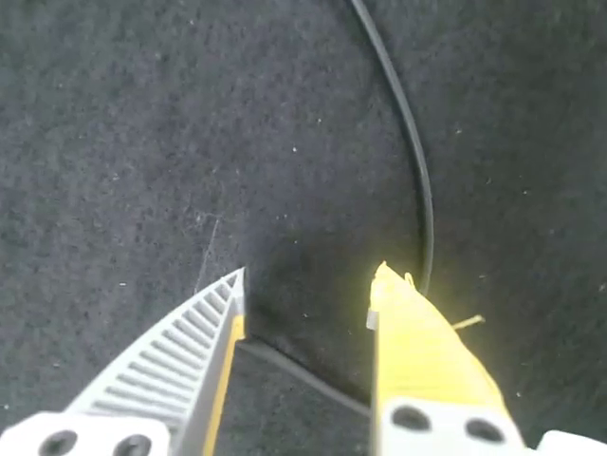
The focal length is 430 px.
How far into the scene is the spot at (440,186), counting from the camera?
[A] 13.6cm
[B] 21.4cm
[A] 13.6cm

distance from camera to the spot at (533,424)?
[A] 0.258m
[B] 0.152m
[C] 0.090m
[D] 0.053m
[B] 0.152m

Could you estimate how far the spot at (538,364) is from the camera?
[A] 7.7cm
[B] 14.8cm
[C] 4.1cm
[B] 14.8cm

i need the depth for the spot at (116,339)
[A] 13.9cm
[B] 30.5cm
[A] 13.9cm

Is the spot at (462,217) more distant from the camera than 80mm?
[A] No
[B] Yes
[B] Yes

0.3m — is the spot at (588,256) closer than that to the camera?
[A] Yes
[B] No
[A] Yes

